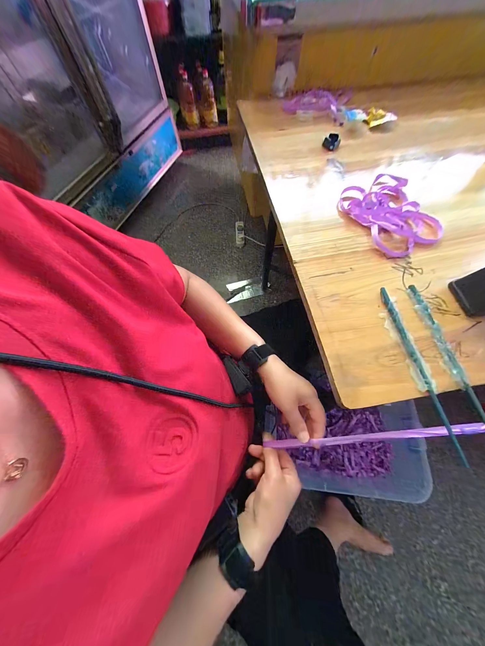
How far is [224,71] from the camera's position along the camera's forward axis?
150.5 cm

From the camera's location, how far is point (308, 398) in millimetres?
316

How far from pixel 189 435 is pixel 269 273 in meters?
1.10

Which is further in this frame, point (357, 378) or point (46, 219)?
point (357, 378)

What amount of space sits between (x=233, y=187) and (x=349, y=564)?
1828 millimetres

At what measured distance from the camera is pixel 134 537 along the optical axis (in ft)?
0.51

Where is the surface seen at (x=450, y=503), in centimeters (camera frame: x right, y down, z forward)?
(81.0, 70.2, 80.7)

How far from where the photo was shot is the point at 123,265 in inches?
7.67

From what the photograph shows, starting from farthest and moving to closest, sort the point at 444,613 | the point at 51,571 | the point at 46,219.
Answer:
1. the point at 444,613
2. the point at 46,219
3. the point at 51,571

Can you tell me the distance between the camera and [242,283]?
4.018 feet

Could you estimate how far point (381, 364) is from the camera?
28.3cm

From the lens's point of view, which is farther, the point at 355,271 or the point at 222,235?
the point at 222,235

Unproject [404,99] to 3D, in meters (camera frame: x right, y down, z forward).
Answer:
(0.524, -0.724, 0.670)

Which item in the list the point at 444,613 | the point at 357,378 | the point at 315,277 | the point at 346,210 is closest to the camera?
the point at 357,378

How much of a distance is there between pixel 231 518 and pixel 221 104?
260.6 centimetres

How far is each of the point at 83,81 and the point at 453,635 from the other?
8.843 feet

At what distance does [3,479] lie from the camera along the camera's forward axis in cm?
11.7

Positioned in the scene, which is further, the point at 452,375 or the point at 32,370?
the point at 452,375

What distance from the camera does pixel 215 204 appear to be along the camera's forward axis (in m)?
1.45

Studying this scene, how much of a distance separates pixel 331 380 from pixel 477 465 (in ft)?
3.82

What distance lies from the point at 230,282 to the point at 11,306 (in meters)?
1.16

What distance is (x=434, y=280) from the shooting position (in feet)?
1.10

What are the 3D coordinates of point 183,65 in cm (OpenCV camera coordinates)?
(-48.3, -212.2, 170.4)
